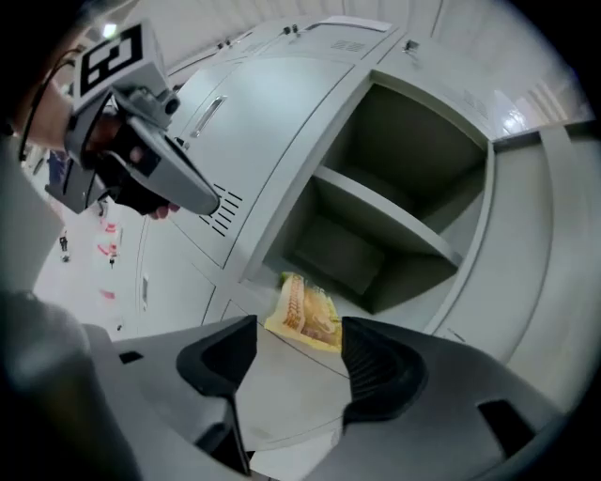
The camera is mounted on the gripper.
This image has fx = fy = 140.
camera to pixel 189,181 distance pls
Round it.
8 centimeters, roughly.
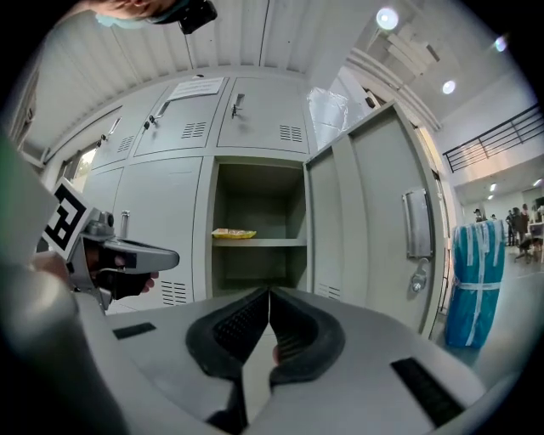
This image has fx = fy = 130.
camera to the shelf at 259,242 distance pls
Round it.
33 centimeters, roughly.
